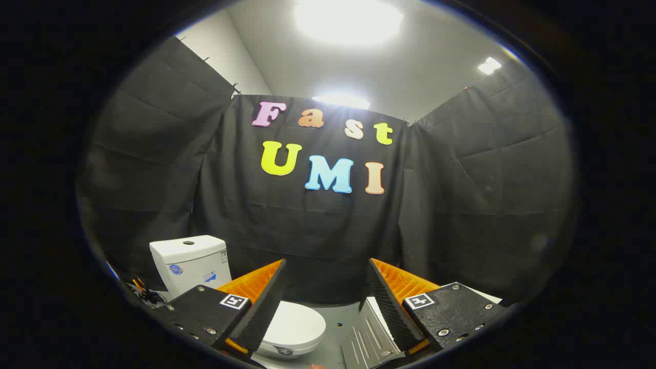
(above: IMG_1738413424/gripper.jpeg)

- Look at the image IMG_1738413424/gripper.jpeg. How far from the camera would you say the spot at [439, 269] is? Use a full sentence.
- The spot at [439, 269] sits 0.691 m from the camera.
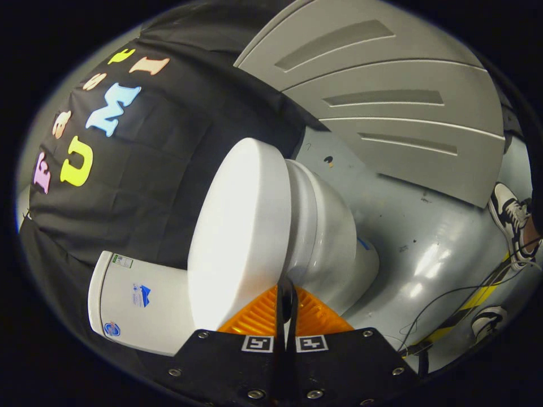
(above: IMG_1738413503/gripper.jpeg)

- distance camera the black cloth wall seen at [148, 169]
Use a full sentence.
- Along the camera's viewing axis, the black cloth wall seen at [148, 169] is 0.803 m out.
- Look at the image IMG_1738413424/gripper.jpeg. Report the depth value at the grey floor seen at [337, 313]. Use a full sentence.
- The distance from the camera to the grey floor seen at [337, 313] is 0.947 m.
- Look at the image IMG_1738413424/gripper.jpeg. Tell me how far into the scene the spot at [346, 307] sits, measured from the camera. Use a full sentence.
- The camera is separated from the spot at [346, 307] by 1.040 m.
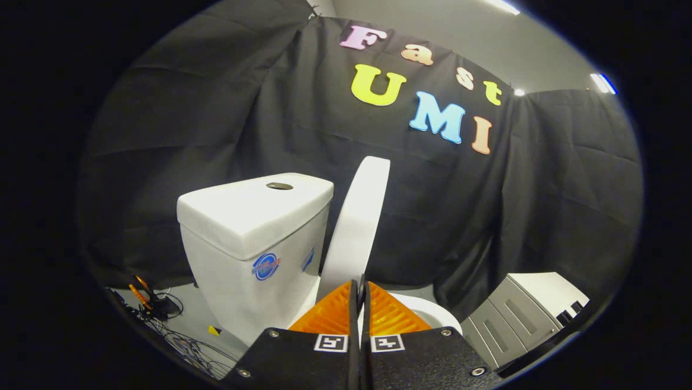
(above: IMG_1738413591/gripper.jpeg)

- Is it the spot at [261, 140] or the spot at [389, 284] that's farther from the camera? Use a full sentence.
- Between the spot at [261, 140] and the spot at [389, 284], the more distant from the lens is the spot at [389, 284].
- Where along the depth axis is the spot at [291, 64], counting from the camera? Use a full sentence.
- The depth at the spot at [291, 64] is 0.891 m.
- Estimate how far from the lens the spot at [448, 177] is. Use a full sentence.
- The distance between the camera and the spot at [448, 177] comes out to 1.030 m.
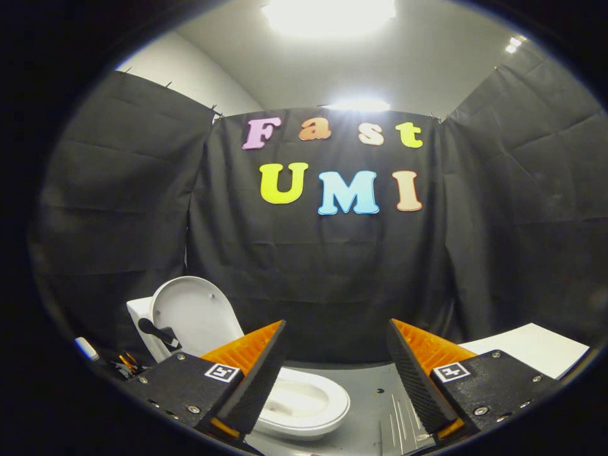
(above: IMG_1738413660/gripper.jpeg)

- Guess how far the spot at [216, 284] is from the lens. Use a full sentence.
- The spot at [216, 284] appears at a camera distance of 1.195 m.
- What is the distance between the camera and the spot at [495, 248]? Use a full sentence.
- The estimated depth of the spot at [495, 248] from the camera is 0.586 m.
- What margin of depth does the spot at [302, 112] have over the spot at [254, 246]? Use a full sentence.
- Subtracting the depth of the spot at [254, 246] from that of the spot at [302, 112] gives 0.218 m.
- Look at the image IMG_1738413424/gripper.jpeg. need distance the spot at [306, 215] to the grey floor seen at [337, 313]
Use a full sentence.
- The real-world distance between the spot at [306, 215] and the grey floor seen at [337, 313] is approximately 0.929 m.
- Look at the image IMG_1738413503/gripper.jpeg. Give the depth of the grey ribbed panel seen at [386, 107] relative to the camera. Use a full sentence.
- The range from the camera to the grey ribbed panel seen at [386, 107] is 0.193 m.
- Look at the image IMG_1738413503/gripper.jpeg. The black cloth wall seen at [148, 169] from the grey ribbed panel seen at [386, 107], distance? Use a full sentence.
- A string stretched from the black cloth wall seen at [148, 169] to the grey ribbed panel seen at [386, 107] would measure 1.013 m.
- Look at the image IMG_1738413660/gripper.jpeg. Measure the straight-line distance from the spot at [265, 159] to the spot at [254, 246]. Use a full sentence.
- The distance separating the spot at [265, 159] and the spot at [254, 246] is roughly 0.686 m.
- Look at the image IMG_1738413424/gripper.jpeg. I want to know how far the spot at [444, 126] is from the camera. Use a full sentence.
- The spot at [444, 126] appears at a camera distance of 0.923 m.
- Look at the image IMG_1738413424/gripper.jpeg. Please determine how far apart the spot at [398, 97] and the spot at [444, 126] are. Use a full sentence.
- The segment joining the spot at [398, 97] and the spot at [444, 126] has a length of 2.284 m.
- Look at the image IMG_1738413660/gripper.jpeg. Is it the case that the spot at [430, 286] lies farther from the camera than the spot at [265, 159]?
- No
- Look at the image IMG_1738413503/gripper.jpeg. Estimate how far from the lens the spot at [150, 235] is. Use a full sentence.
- The distance from the camera to the spot at [150, 235] is 0.905 m.
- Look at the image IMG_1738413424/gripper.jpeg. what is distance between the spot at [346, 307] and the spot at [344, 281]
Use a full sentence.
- The straight-line distance between the spot at [346, 307] and the spot at [344, 281] is 0.305 m.
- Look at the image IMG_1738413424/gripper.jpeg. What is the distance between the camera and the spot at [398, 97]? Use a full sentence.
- The estimated depth of the spot at [398, 97] from the camera is 2.553 m.
